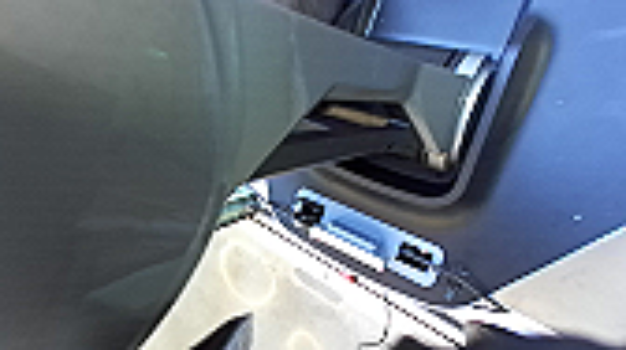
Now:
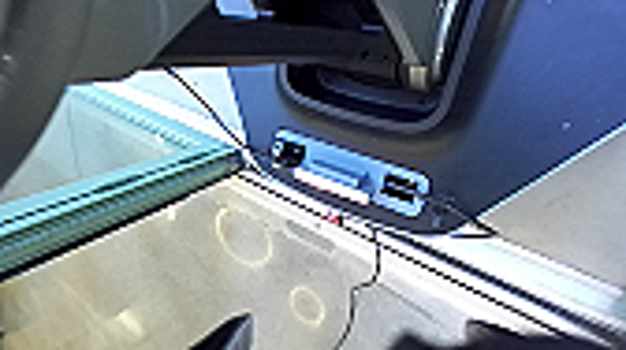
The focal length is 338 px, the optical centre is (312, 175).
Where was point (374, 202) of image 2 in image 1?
[389, 269]
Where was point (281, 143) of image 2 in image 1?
[301, 201]
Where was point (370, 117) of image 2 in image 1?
[391, 188]
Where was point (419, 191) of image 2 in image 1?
[433, 262]
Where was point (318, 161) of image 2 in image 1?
[337, 223]
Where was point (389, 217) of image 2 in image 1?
[403, 285]
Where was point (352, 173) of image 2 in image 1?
[366, 236]
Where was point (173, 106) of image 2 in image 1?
hidden
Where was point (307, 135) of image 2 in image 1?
[325, 195]
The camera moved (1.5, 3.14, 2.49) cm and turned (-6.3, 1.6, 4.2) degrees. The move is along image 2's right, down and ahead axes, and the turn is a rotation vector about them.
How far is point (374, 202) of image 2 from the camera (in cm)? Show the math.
In image 1: (389, 269)
Lens distortion: small
With the camera's turn undone = (389, 269) rotated by (6.3, -1.6, -4.2) degrees = (383, 224)
Disparity in y = 224 − 202 = 22 px
Pixels from centre = 224 − 175 = 49 px
Depth = (focal length × move down − pixels from centre × move ahead) / disparity = (338 × 3.14 − 49 × 2.49) / 22 = (1061.32 − 122.01) / 22 = 939.31 / 22 = 42.7 cm
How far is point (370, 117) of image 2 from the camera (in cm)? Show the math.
In image 1: (391, 188)
Lens distortion: small
With the camera's turn undone = (391, 188) rotated by (6.3, -1.6, -4.2) degrees = (381, 145)
Disparity in y = 145 − 117 = 28 px
Pixels from centre = 145 − 175 = -30 px
Depth = (focal length × move down − pixels from centre × move ahead) / disparity = (338 × 3.14 − (-30) × 2.49) / 28 = (1061.32 − (-74.7)) / 28 = 1136.02 / 28 = 40.6 cm
